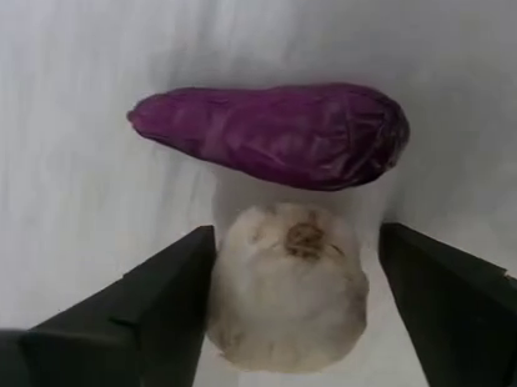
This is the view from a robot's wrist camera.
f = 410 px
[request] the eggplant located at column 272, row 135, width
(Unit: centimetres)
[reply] I'd put it at 1.9 cm.
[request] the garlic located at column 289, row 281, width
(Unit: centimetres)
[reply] I'd put it at 3.4 cm.
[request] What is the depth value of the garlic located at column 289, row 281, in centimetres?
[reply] Around 8.1 cm.
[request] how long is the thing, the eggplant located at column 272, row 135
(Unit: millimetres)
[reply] It comes to about 53 mm.
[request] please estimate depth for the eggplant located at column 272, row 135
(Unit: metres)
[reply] Around 0.079 m.
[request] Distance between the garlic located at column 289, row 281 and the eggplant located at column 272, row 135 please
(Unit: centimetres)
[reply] Approximately 2.9 cm.
